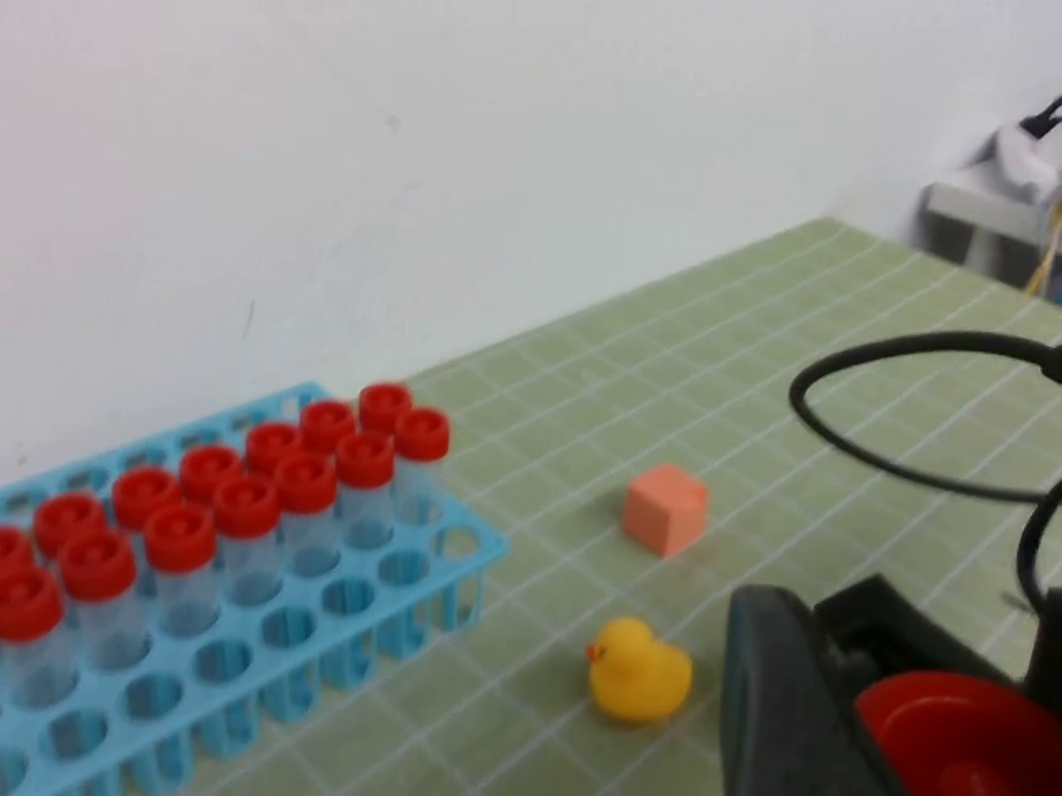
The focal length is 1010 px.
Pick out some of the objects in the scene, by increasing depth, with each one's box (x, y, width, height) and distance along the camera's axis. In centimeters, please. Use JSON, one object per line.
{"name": "blue tube rack", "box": [0, 383, 508, 413], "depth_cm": 43.9}
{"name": "yellow rubber duck", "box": [586, 617, 106, 106], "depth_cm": 48.8}
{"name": "orange cube", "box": [622, 463, 87, 94], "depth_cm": 59.5}

